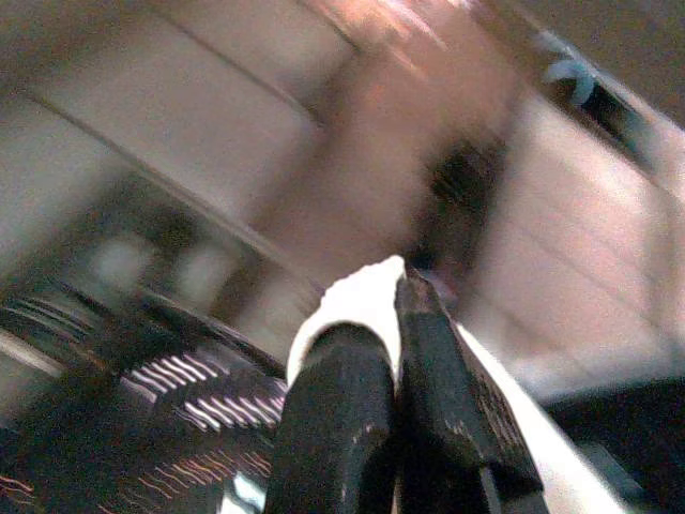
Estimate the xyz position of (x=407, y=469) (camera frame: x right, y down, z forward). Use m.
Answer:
(0.009, 0.030, 0.062)

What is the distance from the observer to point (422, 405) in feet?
0.20

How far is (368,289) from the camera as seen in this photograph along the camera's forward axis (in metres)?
0.08

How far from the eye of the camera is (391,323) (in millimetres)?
73

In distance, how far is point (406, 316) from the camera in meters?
0.07

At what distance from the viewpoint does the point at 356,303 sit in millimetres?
78

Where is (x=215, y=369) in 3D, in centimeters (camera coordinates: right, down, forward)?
(-16.0, 13.7, 54.7)

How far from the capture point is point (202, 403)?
0.53 metres

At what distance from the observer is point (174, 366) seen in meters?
0.54

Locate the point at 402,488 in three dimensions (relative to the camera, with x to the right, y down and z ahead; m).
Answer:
(0.009, 0.033, 0.063)

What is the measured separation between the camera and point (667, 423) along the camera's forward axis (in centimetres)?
31.7

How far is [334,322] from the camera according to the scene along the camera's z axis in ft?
0.24
